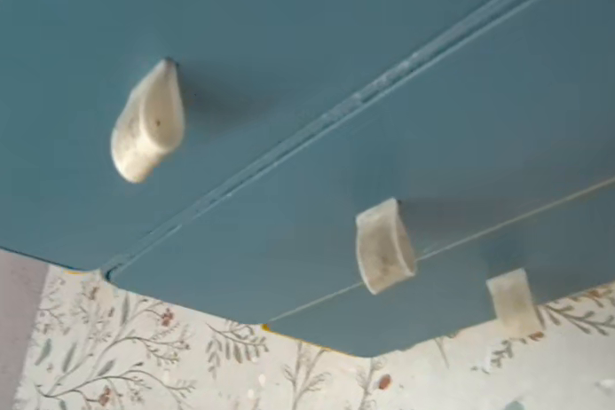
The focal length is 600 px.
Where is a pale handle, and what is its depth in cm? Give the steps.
Pixel: (147, 122)
Edge pixels: (112, 160), (180, 92)
Size in pixels = sqrt((180 - 112)^2 + (160 - 92)^2) = 96 px
Actual size: about 1.9 cm
Depth = focal length * actual size / size in pixels = 600 * 1.9 / 96 = 11.9 cm
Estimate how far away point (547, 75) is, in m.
0.126
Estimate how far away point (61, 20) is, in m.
0.115
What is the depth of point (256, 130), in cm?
14.2
